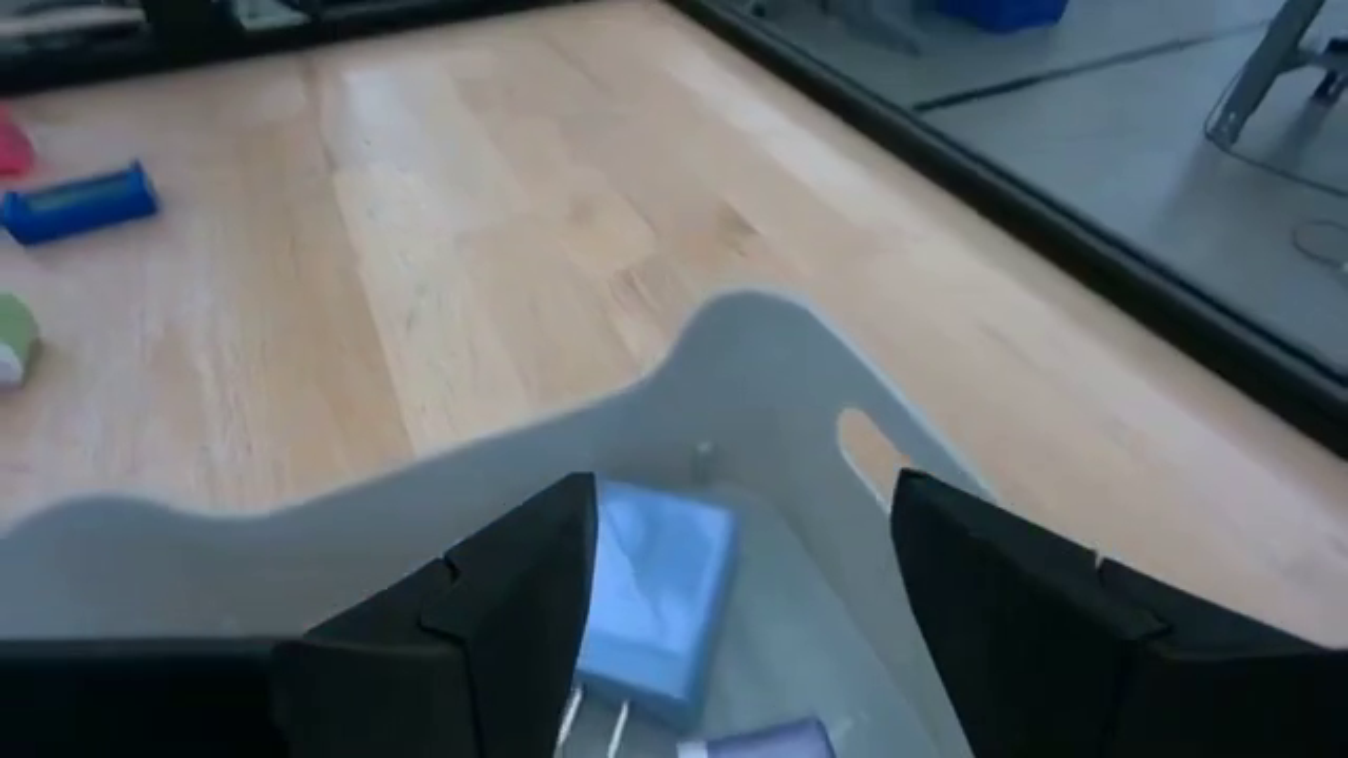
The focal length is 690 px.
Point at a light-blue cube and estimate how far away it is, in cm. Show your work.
Location: (658, 586)
Opposite edges: (632, 699), (669, 494)
Span in pixels = sqrt((669 - 632)^2 + (699 - 494)^2) = 208 px
Real span: about 5.5 cm
Depth = focal length * real span / span in pixels = 690 * 5.5 / 208 = 18.2 cm
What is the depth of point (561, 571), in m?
0.08
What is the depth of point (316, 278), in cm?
32.6
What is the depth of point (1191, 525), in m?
0.23
